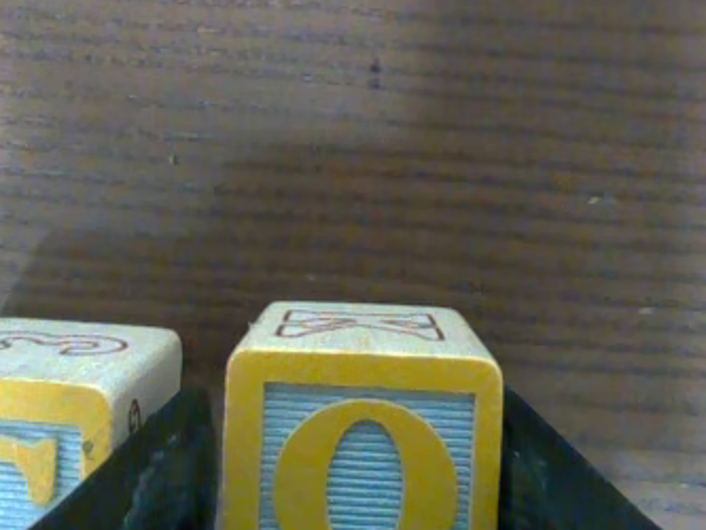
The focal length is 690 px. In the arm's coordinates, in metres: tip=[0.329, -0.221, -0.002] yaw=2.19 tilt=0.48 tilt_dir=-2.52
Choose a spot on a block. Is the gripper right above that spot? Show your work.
Block: at (363, 384)
Where the gripper would land: (330, 429)
Offset right in the image ≈ 0.003 m
Offset up in the image ≈ 0.013 m
Image right, in the arm's axes = (cos(yaw), sin(yaw)) = (cos(2.19), sin(2.19)) = (-0.580, 0.814)
Image up, in the arm's axes = (-sin(yaw), cos(yaw)) = (-0.814, -0.580)
Move = offset right × image right + offset up × image up = 0.003 × (-0.580, 0.814) + 0.013 × (-0.814, -0.580) = (-0.012, -0.005) m
Target = tip + move = (0.329, -0.221) + (-0.012, -0.005) = (0.317, -0.226) m
Length of the move = √((-0.012)² + (-0.005)²) = 0.013 m
Lined up (within 0.02 m)? 0.013 < 0.02, so yes
